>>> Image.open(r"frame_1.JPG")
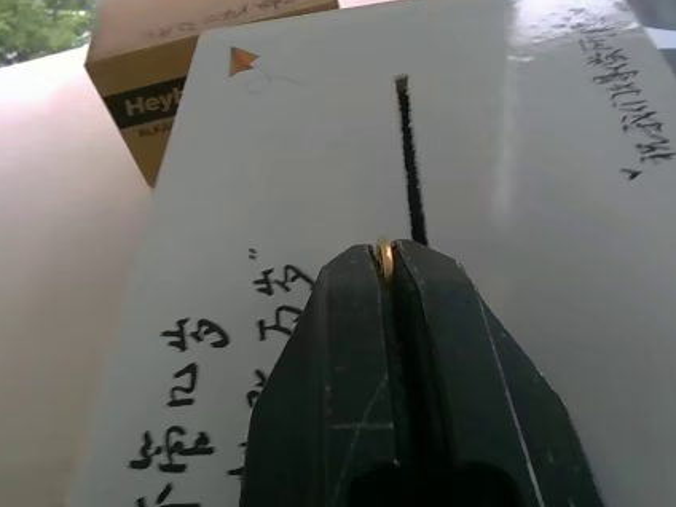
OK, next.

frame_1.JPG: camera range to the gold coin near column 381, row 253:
10 cm
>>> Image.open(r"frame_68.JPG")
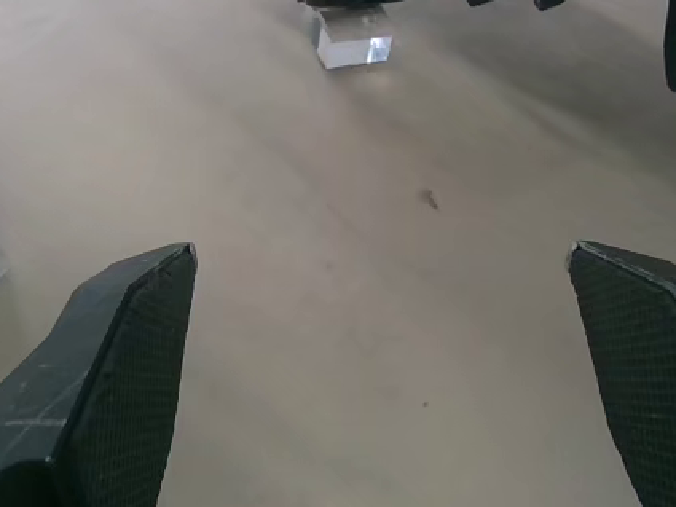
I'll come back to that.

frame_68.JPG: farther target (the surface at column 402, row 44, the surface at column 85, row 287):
The surface at column 402, row 44
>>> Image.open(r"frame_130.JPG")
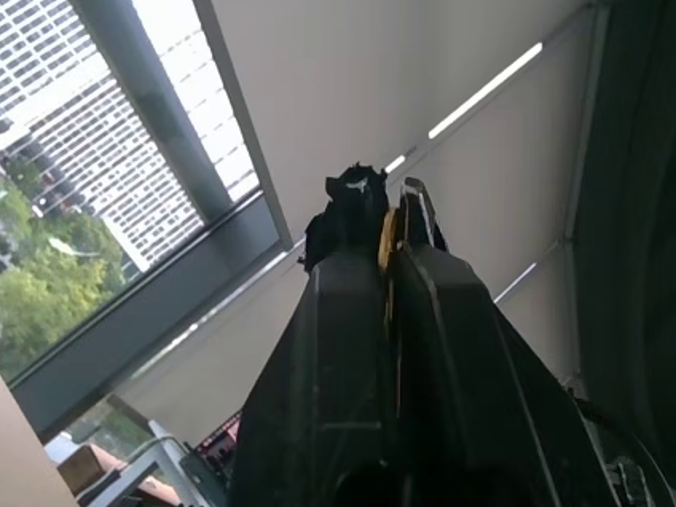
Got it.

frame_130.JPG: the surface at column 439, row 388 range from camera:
6 cm
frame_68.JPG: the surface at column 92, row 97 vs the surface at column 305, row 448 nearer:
The surface at column 305, row 448
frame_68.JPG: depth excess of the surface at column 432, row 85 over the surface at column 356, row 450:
8 cm
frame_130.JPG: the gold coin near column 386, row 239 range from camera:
10 cm
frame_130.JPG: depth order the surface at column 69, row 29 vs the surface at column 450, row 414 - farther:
The surface at column 69, row 29
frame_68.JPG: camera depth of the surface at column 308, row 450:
19 cm
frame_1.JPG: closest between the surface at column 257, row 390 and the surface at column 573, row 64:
The surface at column 257, row 390
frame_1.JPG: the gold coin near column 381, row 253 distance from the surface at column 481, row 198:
4 cm
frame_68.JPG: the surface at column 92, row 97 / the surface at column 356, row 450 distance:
17 cm
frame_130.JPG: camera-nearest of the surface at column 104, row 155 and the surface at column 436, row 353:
The surface at column 436, row 353
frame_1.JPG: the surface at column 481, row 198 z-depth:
12 cm
